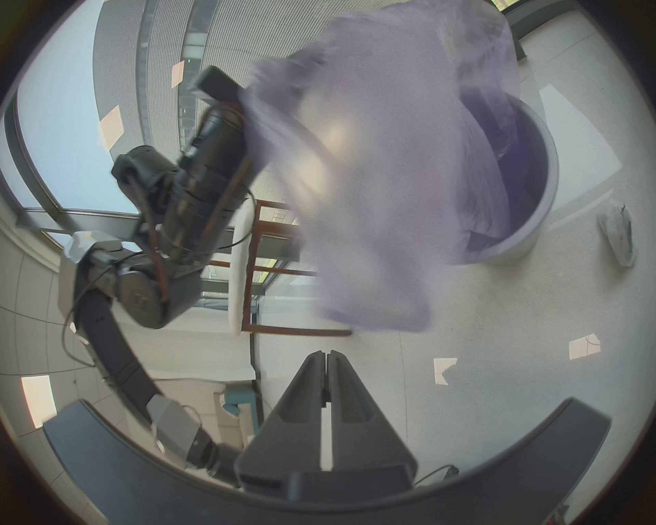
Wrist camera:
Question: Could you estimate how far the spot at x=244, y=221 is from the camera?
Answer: It's about 0.383 m away.

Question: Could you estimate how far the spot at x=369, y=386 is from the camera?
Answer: It's about 0.545 m away.

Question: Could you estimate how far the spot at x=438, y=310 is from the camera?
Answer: It's about 0.381 m away.

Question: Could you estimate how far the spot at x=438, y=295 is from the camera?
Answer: It's about 0.386 m away.

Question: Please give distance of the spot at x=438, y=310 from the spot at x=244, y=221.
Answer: About 0.506 m apart.

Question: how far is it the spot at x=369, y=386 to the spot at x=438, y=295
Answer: Close to 0.410 m.

